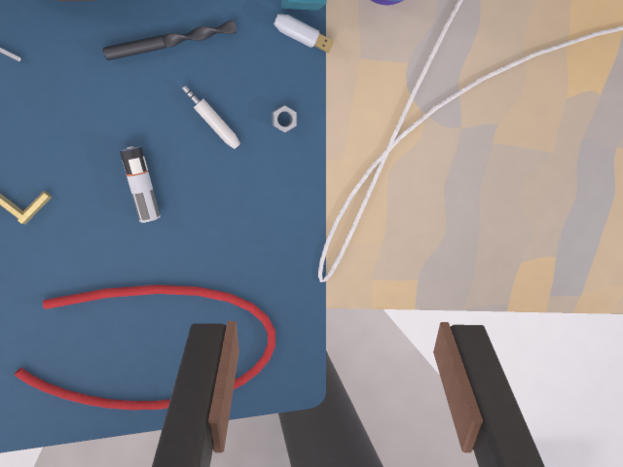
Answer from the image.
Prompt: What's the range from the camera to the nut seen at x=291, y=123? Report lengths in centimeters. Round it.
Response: 34

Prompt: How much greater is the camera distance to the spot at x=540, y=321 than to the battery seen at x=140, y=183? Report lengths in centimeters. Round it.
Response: 113

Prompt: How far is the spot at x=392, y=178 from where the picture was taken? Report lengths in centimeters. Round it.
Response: 37

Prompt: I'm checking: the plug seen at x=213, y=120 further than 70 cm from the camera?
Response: no

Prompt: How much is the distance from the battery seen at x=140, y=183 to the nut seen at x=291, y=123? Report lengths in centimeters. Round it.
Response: 11

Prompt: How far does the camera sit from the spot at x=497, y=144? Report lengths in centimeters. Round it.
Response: 39

